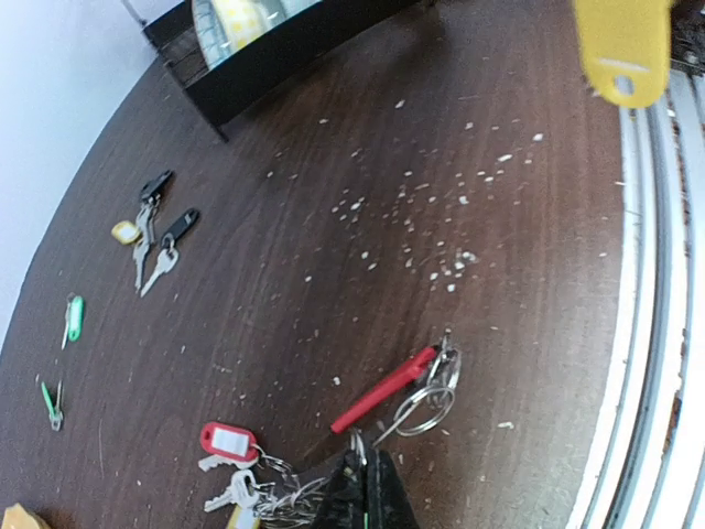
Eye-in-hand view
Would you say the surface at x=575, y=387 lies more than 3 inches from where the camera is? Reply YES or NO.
YES
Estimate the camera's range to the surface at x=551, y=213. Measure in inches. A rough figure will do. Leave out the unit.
8
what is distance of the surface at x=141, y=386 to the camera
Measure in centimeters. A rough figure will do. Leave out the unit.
26
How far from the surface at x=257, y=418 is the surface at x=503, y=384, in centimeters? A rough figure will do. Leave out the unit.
15
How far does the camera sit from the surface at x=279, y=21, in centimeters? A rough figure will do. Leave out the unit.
28
